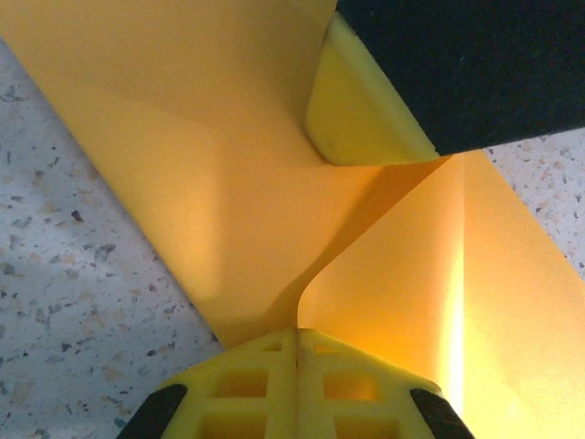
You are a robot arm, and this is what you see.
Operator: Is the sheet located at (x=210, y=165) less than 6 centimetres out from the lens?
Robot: nope
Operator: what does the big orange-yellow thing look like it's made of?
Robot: paper or thin card
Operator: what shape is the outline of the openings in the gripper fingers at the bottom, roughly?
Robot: they're roughly four-sided, like little windows.
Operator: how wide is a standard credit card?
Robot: a standard credit card is about 8.6 cm wide along its long side.
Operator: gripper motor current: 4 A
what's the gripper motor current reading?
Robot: 4 A
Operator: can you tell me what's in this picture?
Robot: a yellow gripper is at the bottom by a folded orange-yellow sheet on a speckled pale surface, with a black and yellow object at the top right.
